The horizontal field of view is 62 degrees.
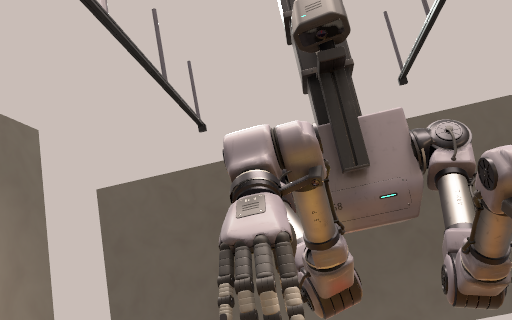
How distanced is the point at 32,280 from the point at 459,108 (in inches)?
205.68

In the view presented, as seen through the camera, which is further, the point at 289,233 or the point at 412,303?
the point at 412,303

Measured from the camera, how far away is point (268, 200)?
19.09 inches

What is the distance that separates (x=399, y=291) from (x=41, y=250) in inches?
159.58

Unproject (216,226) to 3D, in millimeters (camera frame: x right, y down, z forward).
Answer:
(-531, 894, 5728)

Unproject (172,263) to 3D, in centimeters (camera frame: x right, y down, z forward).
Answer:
(-111.9, 138.7, 570.6)

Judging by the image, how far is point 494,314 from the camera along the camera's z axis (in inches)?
199.17

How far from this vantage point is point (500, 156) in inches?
21.09

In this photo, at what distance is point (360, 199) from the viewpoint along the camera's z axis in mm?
958

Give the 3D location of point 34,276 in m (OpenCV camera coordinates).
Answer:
(-1.642, 0.864, 3.158)

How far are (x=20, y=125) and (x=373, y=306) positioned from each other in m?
4.346

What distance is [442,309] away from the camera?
16.883 ft

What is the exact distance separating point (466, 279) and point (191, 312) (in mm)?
5318

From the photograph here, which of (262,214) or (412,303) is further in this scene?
(412,303)

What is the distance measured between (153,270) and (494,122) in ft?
16.024

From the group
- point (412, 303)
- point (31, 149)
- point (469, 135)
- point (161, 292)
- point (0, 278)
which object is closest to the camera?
point (469, 135)

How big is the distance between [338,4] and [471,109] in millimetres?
5398

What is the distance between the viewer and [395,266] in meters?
5.318

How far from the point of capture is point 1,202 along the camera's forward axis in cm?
298.9

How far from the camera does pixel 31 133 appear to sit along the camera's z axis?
3.519 metres

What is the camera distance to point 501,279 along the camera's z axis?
0.655 meters

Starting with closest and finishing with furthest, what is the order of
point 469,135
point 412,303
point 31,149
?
1. point 469,135
2. point 31,149
3. point 412,303

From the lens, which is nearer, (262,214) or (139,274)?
(262,214)
